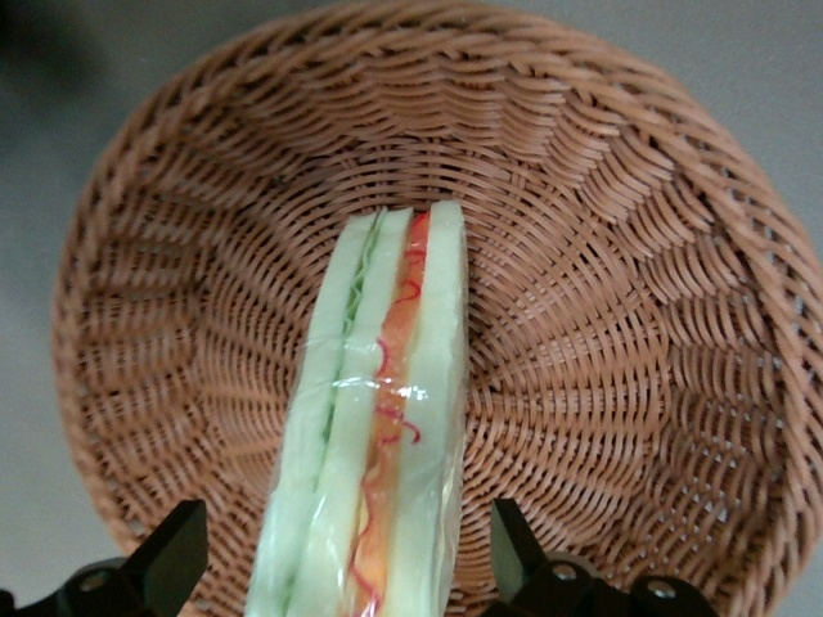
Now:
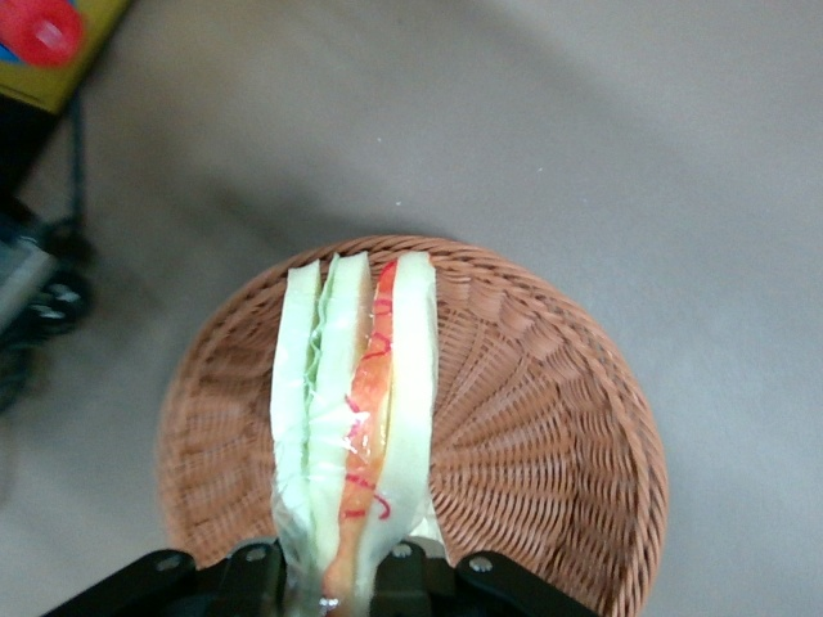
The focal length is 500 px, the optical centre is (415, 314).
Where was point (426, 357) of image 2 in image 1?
moved
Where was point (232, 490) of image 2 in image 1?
[165, 361]
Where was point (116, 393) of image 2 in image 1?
[29, 185]
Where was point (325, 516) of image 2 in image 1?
moved
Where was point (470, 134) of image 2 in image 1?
out of view
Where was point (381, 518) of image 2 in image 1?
moved
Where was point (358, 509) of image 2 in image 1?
moved
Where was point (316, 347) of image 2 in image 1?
moved
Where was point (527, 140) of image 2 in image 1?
out of view
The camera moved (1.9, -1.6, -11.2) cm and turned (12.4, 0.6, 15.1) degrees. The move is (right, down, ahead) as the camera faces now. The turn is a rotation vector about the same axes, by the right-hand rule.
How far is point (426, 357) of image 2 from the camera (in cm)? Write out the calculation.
Same point in image 1: it moved, so can't triangulate
Depth ≈ 13.5 cm
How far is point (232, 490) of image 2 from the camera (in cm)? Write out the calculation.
Same point in image 1: (165, 361)
Lens distortion: small
Corrected for the turn = (165, 361) rotated by (-12.4, -0.6, -15.1) degrees = (180, 544)
Parallax in y = 544 - 490 = 54 px
Pixels from centre = 544 - 314 = 230 px
Depth = (focal length × move down - pixels from centre × move ahead) / parallax = (500 × (-1.6) - 230 × (-11.2)) / 54 = (-800 - (-2576)) / 54 = 1776 / 54 = 32.9 cm
